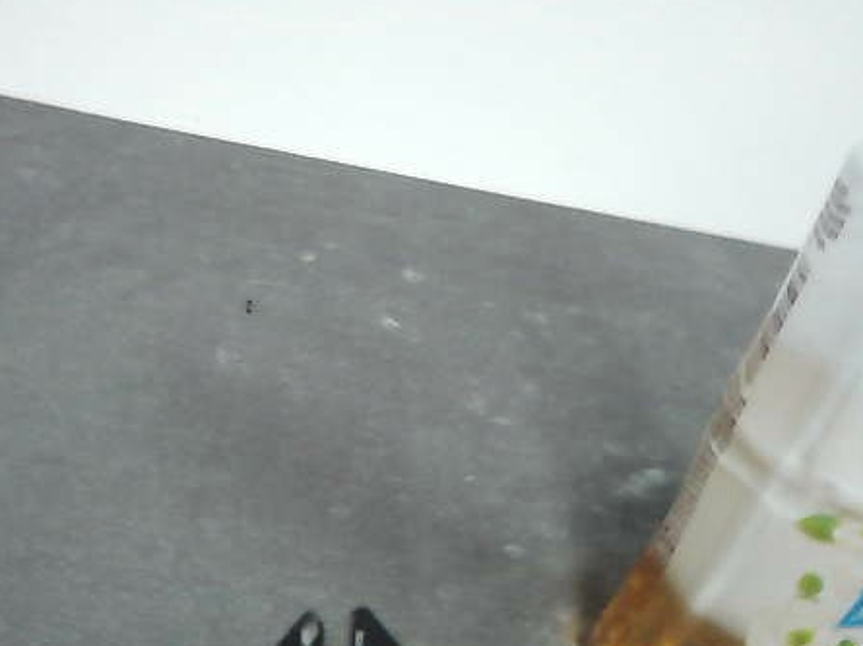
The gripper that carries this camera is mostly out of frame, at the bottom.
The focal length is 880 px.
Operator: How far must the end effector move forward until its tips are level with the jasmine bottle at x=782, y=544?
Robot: roughly 8.6 cm
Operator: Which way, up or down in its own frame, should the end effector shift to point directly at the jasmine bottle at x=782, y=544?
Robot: down
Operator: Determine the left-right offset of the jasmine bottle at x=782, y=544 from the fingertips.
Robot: right by 10.6 cm
